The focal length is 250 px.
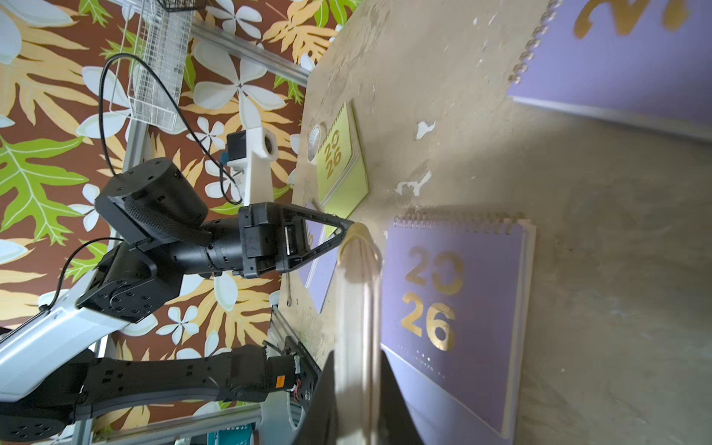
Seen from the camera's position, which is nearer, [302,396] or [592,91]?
[592,91]

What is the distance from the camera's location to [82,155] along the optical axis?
0.596m

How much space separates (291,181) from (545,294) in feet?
2.578

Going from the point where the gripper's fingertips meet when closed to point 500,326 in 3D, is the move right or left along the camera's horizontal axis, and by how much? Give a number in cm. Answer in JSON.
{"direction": "right", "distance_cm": 10.6}

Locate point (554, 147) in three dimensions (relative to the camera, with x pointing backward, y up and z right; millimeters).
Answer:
(-188, 53, 151)

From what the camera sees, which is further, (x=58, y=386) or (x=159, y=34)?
(x=159, y=34)

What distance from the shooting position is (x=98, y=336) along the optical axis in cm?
27.3

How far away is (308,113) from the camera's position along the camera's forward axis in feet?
2.465

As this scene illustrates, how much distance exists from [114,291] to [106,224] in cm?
52.1

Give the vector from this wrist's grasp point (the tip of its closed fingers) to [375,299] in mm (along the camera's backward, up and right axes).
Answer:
(29, 32, 5)

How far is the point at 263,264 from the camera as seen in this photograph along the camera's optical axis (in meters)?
0.247

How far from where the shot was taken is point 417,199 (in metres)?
0.306

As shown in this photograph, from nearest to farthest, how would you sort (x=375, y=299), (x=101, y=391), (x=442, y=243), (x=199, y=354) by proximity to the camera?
(x=375, y=299)
(x=442, y=243)
(x=101, y=391)
(x=199, y=354)

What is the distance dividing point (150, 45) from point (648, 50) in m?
0.847

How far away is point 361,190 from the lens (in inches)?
16.30

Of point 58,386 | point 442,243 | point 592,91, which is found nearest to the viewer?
point 592,91

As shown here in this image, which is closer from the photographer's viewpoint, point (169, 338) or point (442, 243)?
point (442, 243)

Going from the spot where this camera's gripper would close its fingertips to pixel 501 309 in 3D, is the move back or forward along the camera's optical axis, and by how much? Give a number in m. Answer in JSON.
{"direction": "forward", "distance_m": 0.087}

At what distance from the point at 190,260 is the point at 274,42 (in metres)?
0.716

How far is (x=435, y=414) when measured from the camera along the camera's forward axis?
0.224 metres

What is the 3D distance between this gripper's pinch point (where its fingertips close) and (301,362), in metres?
0.506

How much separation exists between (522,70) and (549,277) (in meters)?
0.153

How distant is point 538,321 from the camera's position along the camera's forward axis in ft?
0.598

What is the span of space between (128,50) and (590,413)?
101.3 centimetres

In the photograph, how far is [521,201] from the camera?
0.202 m

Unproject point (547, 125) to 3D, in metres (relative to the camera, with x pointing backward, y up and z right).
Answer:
(-0.194, 0.070, 0.151)

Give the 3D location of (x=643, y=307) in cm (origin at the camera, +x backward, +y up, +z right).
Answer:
(-14.0, -4.5, 16.3)
